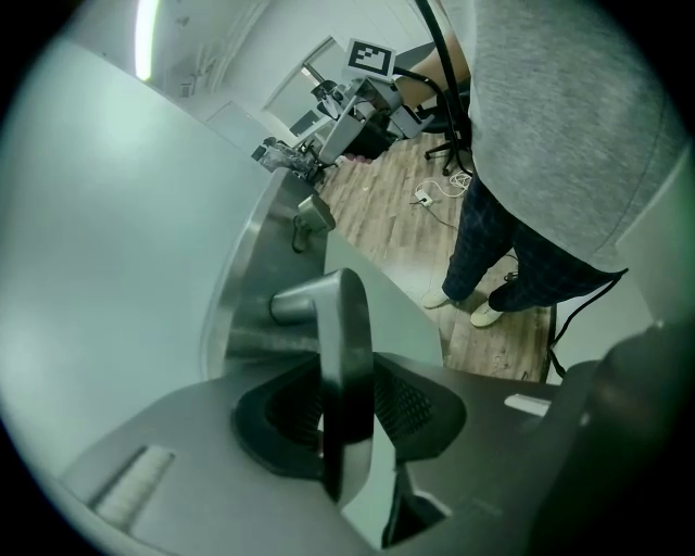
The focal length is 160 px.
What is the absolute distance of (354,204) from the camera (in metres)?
1.749

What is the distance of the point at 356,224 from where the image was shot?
1.588 m

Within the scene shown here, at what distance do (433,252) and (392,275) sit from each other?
324mm

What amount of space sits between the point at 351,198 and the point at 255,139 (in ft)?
8.026

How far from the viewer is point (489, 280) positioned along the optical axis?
74.8 centimetres

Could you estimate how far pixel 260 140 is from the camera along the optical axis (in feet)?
7.732

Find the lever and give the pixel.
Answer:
(345, 357)

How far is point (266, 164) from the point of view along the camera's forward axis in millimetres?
2264

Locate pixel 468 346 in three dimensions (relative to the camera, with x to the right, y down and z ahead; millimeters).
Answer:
(624, 380, 695)

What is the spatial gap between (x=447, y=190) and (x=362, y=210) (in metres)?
0.838

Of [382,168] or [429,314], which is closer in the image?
[429,314]

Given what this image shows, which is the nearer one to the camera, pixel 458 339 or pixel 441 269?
pixel 458 339

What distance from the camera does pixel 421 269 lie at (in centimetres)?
102.2

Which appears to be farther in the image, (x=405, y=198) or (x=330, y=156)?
(x=405, y=198)

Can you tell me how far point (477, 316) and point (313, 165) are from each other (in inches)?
118.16

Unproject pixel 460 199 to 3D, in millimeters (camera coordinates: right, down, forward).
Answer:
(846, -564, 1024)

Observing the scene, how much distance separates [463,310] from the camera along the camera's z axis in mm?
784

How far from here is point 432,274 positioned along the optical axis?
96.8 centimetres
